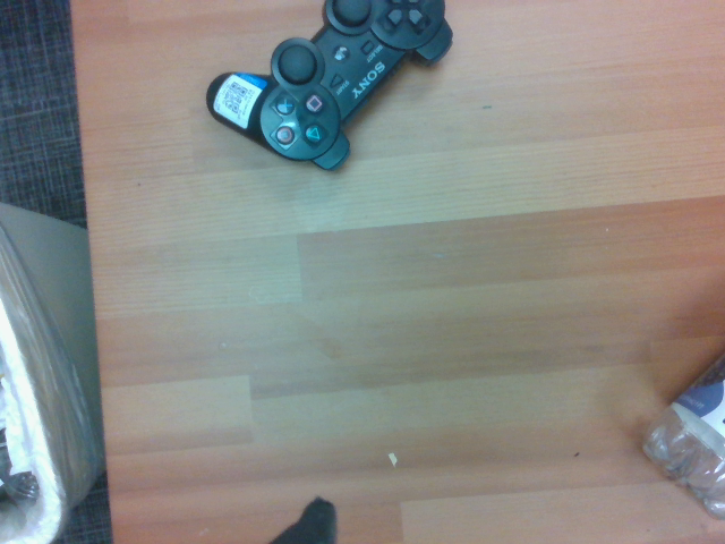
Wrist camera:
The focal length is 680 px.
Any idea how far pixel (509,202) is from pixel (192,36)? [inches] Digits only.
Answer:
8
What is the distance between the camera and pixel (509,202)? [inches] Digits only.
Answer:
16
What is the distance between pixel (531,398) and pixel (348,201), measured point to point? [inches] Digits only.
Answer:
6
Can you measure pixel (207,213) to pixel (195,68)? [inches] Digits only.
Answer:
3
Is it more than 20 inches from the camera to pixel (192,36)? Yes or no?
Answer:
no
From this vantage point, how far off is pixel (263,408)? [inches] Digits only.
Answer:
16
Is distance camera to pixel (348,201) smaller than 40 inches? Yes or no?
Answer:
yes
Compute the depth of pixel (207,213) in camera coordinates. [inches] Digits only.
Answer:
16
